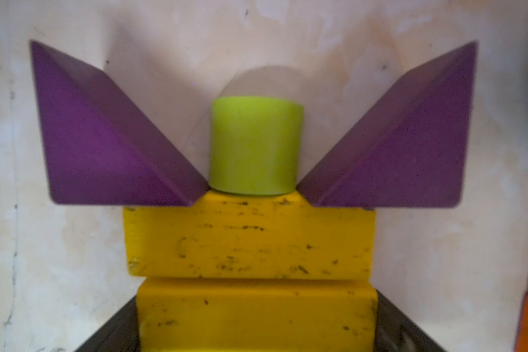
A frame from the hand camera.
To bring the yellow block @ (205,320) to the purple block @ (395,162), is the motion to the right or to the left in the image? right
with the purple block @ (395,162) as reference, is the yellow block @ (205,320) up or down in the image down
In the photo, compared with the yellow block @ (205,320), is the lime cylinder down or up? up
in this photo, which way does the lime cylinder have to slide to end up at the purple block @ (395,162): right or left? right
